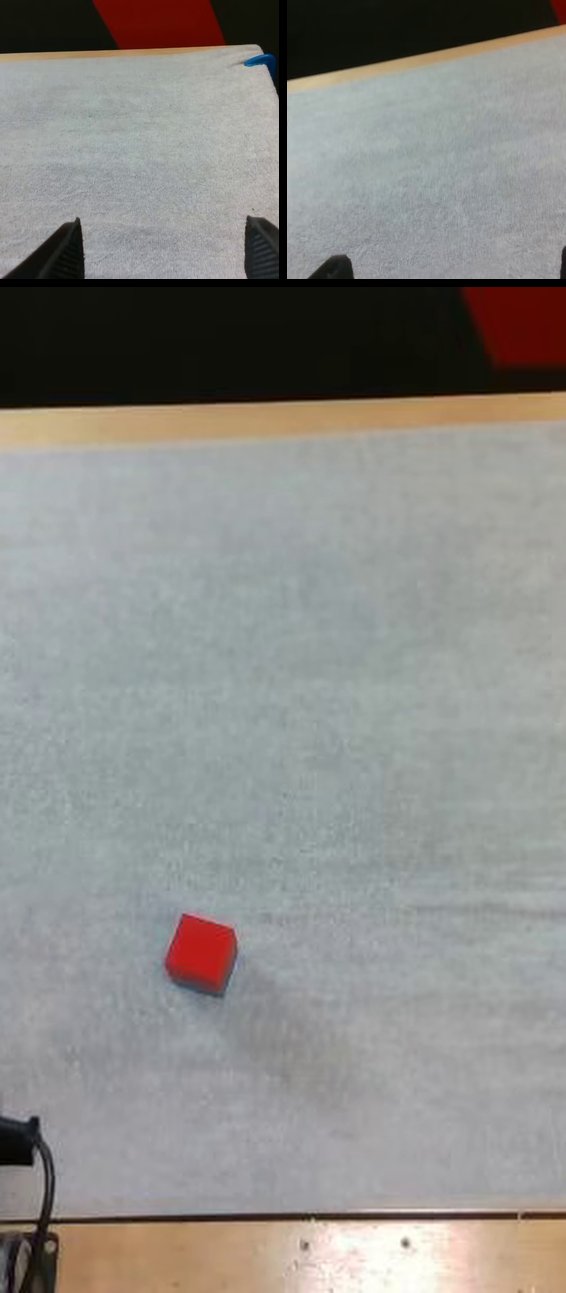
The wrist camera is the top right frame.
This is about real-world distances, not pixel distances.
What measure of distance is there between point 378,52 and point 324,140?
1.606 ft

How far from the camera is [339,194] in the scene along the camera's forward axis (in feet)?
1.659

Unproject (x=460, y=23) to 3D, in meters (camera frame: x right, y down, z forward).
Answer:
(0.083, -0.281, 1.020)

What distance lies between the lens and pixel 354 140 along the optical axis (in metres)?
0.587

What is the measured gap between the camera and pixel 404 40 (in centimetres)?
102.7

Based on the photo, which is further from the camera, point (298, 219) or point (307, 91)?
point (307, 91)

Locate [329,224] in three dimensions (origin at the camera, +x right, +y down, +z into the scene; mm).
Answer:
(-109, 96, 470)

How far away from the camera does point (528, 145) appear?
51.0 cm

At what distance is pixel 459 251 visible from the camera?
1.344 ft

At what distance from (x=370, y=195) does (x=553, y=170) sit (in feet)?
0.708

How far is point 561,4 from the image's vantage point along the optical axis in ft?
3.392

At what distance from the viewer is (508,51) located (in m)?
0.700

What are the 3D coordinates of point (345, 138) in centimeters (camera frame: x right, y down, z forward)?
(-11.4, -0.1, 59.4)

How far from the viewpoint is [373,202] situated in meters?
0.485

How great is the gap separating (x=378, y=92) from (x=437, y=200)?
0.268 metres

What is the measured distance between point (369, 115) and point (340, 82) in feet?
0.426

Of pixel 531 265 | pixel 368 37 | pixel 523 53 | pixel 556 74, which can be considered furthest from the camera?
pixel 368 37

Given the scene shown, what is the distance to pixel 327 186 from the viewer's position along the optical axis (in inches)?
20.55

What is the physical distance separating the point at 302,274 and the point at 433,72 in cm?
39.0

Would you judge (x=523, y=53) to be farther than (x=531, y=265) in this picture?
Yes

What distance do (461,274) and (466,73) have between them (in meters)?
0.367

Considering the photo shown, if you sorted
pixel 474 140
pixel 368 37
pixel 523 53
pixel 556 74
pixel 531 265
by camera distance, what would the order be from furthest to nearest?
pixel 368 37
pixel 523 53
pixel 556 74
pixel 474 140
pixel 531 265

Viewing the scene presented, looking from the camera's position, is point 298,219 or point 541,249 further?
point 298,219
